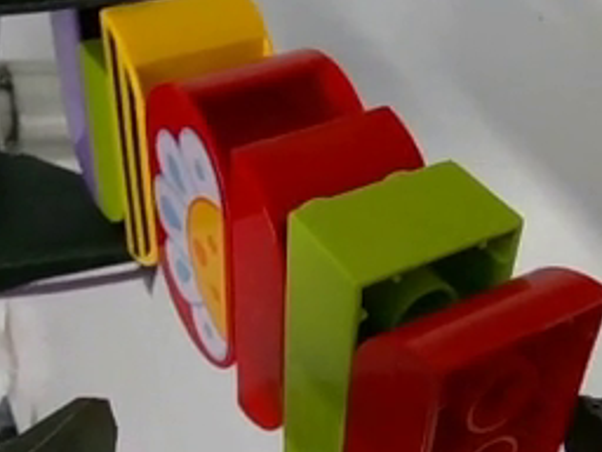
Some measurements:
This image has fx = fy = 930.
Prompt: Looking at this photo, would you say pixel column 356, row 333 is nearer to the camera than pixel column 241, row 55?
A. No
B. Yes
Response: B

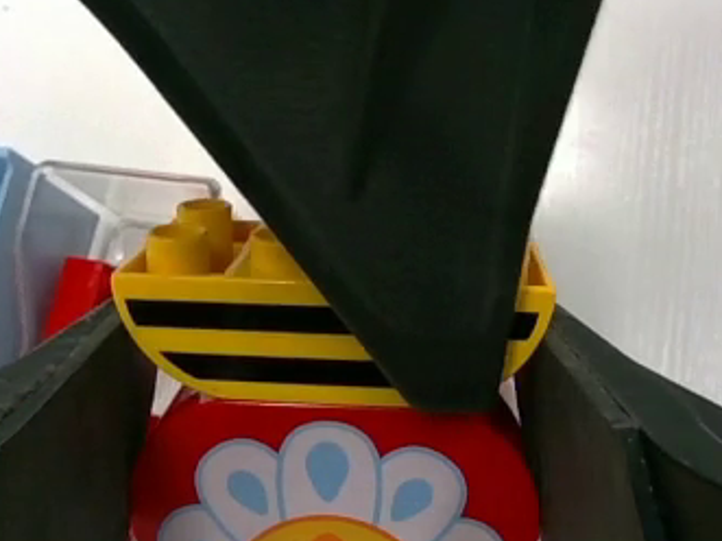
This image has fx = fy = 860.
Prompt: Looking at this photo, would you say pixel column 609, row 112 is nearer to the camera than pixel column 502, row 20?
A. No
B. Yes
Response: A

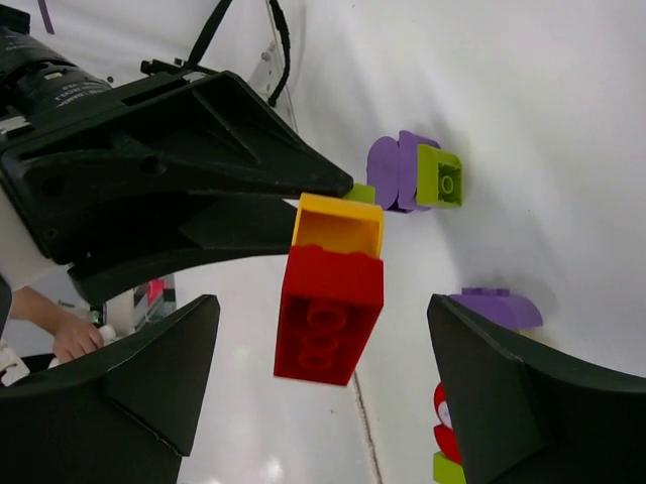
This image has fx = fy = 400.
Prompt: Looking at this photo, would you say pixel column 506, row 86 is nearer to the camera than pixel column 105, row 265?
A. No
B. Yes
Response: A

